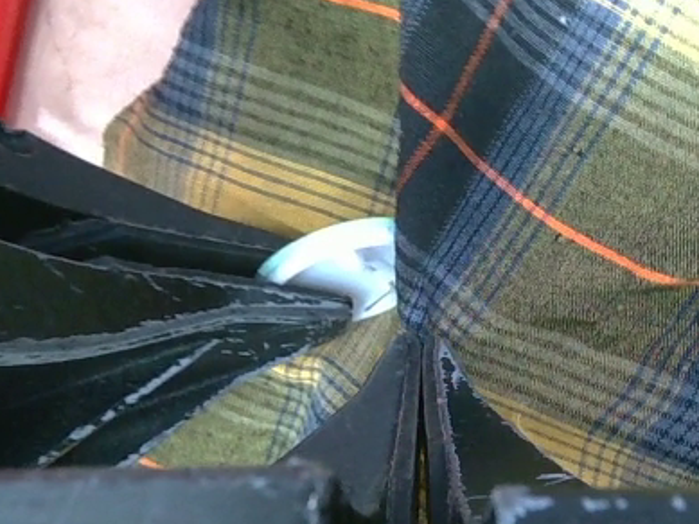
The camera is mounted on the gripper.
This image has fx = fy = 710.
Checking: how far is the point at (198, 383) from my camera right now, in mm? approx. 138mm
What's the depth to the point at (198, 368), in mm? approx. 134mm
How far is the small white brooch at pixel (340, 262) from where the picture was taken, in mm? approx. 143mm
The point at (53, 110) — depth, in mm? approx. 254mm
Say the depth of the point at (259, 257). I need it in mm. approx. 142mm
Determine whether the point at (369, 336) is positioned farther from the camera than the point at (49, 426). yes
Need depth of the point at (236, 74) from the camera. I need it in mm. approx. 150mm
